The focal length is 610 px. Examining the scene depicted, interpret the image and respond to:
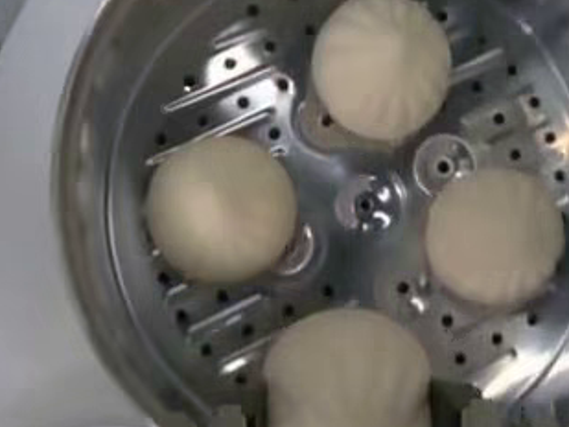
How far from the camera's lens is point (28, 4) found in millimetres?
507

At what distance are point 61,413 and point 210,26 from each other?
0.31 metres

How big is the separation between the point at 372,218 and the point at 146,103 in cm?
13.9

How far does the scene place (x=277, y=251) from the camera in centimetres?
31.3

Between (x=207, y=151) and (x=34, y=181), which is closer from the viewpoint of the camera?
(x=207, y=151)

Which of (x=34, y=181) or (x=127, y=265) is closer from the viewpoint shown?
(x=127, y=265)

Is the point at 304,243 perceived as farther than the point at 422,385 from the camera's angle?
Yes

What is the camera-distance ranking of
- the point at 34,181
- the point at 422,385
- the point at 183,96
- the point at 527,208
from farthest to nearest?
the point at 34,181
the point at 183,96
the point at 527,208
the point at 422,385

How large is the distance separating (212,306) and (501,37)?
0.23 m

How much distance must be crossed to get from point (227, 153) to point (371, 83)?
3.14 inches

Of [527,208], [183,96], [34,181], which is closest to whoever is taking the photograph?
[527,208]

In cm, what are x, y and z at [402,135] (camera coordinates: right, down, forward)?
(6.4, -4.2, 32.7)

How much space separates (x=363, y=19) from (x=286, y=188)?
0.09m

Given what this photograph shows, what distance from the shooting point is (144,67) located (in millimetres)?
339

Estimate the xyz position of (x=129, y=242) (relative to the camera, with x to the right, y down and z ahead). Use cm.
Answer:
(-8.2, 1.6, 33.4)

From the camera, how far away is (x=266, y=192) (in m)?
0.31

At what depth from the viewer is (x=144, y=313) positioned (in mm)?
327

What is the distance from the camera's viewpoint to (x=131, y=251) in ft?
1.09

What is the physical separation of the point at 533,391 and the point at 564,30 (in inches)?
7.93

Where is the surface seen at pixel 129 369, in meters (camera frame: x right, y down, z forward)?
(-0.066, 0.067, 0.261)

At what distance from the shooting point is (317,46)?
12.71 inches

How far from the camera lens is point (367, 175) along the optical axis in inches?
13.69

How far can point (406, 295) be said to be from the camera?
33.9 centimetres
